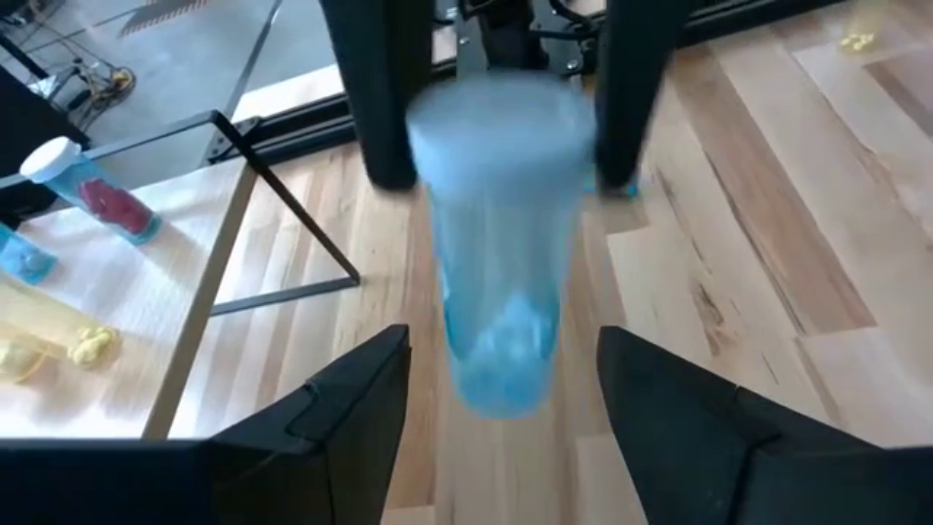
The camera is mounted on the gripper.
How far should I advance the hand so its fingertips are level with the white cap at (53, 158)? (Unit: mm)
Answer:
Around 146 mm to go.
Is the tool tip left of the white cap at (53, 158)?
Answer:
no
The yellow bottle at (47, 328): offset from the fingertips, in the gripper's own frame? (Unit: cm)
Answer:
Move the gripper 20.3 cm left, 4.4 cm down and 9.3 cm forward.
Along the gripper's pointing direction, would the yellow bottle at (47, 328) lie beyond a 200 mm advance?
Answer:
no
